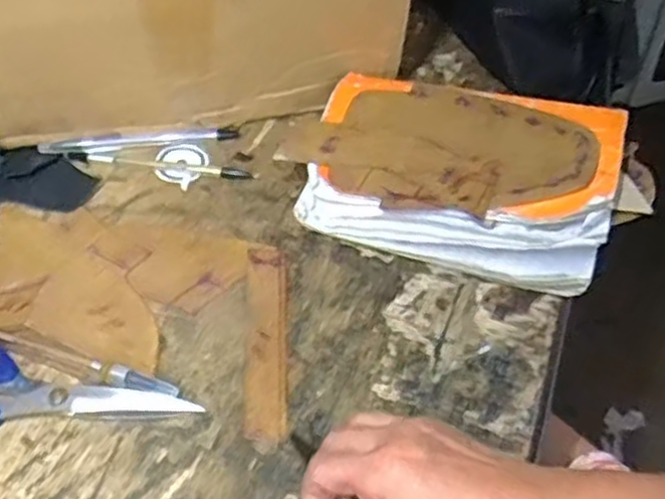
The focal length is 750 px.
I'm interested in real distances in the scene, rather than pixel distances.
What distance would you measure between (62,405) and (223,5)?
26.5 centimetres

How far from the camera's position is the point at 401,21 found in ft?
1.805

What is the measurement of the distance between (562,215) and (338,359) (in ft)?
0.524

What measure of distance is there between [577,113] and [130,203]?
312mm

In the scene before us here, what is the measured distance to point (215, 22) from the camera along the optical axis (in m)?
0.486

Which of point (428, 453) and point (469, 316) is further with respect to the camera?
point (469, 316)

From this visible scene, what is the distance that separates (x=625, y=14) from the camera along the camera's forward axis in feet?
1.866

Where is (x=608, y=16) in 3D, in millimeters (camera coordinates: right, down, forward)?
(209, -176, 570)

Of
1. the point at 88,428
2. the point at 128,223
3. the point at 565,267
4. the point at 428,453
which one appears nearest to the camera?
the point at 428,453

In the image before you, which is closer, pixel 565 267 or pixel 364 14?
pixel 565 267

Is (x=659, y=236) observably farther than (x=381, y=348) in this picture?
Yes

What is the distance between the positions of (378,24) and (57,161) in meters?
0.256

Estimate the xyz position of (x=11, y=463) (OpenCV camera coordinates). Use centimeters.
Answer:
(-17.4, 11.5, 40.2)

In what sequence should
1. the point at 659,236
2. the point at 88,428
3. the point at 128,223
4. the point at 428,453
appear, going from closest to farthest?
1. the point at 428,453
2. the point at 88,428
3. the point at 128,223
4. the point at 659,236

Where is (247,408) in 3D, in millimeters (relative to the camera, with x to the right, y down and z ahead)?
(-48, 91, 425)

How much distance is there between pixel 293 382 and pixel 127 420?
96 millimetres

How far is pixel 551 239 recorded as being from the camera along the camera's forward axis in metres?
0.455

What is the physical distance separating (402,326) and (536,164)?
0.132 metres

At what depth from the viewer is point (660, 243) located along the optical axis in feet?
4.612

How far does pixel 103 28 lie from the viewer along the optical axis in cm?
47.0

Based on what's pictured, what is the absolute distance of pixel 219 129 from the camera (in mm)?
573

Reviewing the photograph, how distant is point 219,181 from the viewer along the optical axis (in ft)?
1.774

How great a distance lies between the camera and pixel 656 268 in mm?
1394
